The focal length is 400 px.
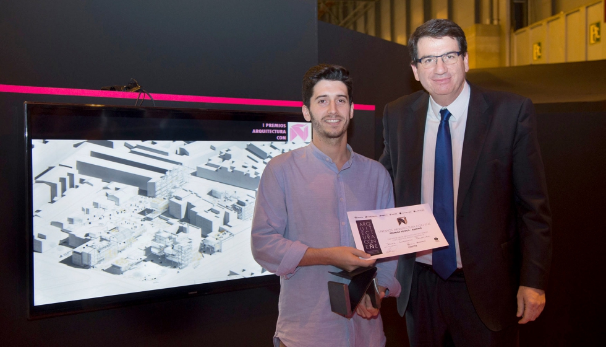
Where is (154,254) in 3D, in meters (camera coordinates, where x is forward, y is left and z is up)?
(1.86, 0.70, -0.38)

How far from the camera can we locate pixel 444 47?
1.60 meters

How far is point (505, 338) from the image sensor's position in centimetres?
160

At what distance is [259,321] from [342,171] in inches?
44.6

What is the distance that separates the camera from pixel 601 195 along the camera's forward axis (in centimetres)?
308

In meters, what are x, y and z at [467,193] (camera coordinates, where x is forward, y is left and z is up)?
(1.58, -0.65, -0.08)

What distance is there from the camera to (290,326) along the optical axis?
1539 mm

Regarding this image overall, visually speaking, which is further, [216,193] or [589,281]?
[589,281]

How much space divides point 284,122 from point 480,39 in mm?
7289

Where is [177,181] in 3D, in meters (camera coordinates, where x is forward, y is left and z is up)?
(1.89, 0.60, -0.04)

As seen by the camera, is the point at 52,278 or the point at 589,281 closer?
the point at 52,278

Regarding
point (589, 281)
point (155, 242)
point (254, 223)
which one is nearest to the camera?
point (254, 223)

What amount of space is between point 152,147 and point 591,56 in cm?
663

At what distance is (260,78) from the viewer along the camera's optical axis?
2.30m

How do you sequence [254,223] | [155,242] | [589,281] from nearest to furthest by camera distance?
[254,223]
[155,242]
[589,281]

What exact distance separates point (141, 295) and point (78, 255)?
331 millimetres

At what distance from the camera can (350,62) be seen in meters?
3.55

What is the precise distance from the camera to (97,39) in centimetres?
189

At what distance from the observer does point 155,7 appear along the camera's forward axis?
2.02m

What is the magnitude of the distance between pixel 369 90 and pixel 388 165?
80.7 inches

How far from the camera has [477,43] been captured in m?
7.94

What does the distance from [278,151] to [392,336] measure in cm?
171

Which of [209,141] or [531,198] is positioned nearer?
[531,198]
